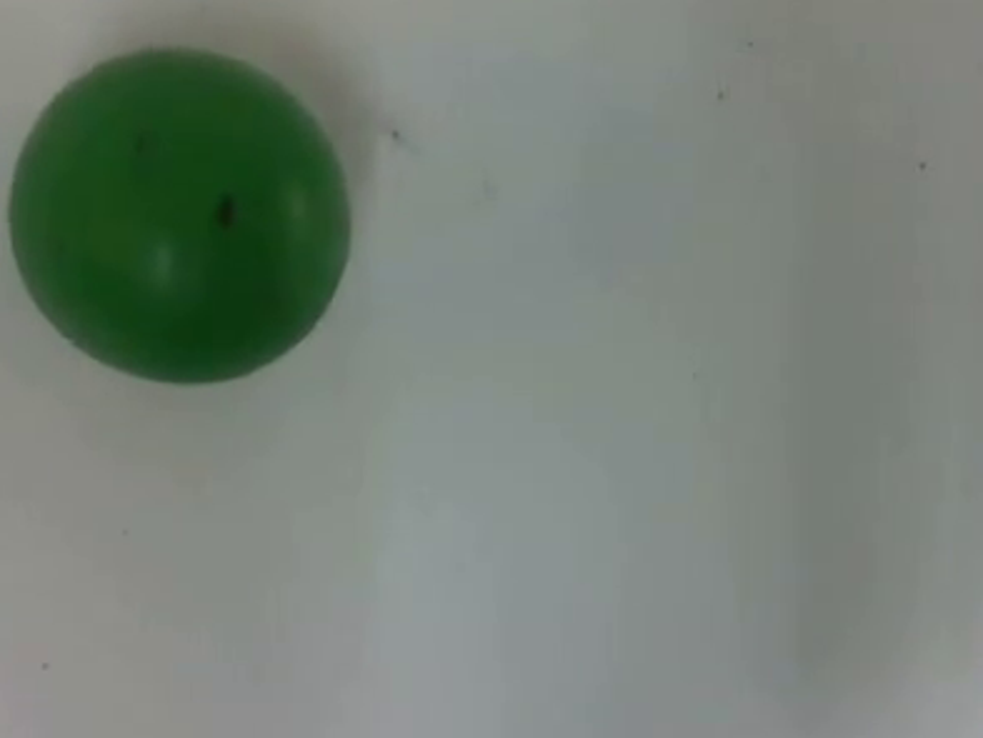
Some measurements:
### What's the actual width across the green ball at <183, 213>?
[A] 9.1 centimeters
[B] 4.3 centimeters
B

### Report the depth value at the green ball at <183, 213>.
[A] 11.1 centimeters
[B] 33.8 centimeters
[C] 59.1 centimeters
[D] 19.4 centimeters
D

